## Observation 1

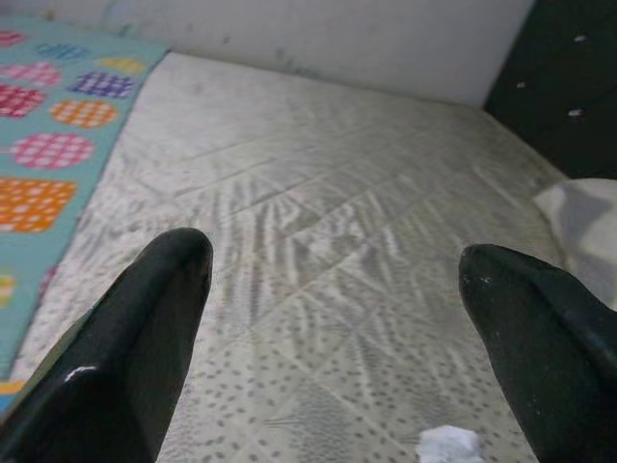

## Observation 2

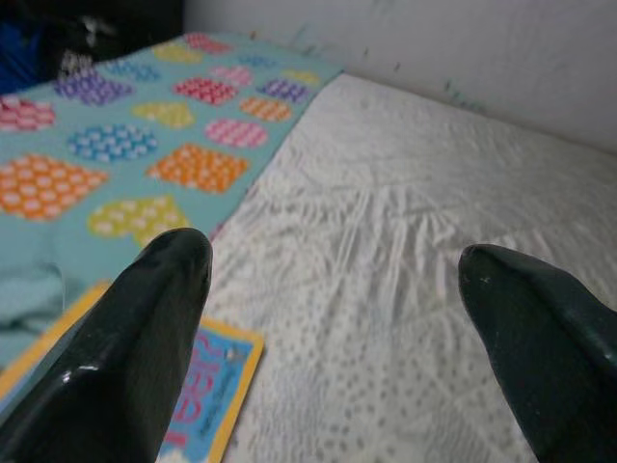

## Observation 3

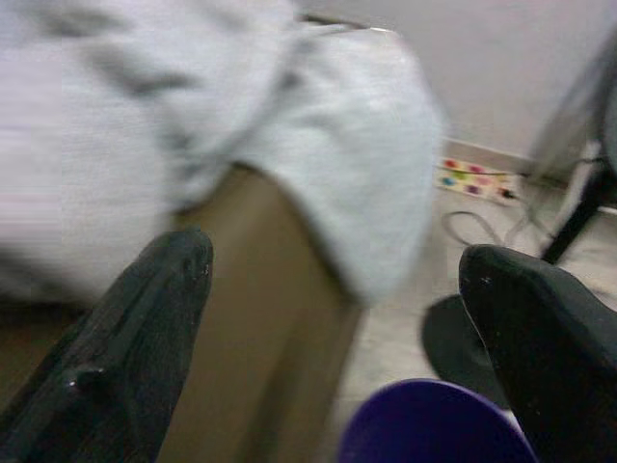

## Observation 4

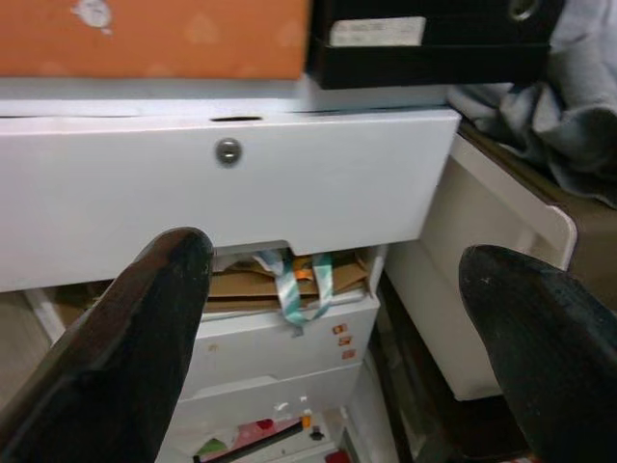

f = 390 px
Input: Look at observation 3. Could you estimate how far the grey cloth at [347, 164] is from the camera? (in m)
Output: 0.218m.
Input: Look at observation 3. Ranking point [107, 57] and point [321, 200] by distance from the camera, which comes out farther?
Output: Point [321, 200].
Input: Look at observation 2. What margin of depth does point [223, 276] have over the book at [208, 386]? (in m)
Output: 0.122m.
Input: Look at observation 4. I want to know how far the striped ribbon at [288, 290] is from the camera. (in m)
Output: 0.443m.
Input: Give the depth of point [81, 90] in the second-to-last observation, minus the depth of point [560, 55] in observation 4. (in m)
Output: -0.173m.
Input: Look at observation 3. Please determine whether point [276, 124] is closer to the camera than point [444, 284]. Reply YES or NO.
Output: YES.
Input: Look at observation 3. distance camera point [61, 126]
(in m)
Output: 0.099m.
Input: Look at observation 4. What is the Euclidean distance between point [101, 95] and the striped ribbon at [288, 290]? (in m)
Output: 0.268m.
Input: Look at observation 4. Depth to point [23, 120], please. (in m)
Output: 0.255m.
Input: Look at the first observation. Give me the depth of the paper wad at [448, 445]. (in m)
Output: 0.409m.
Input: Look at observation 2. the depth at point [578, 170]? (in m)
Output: 1.093m.
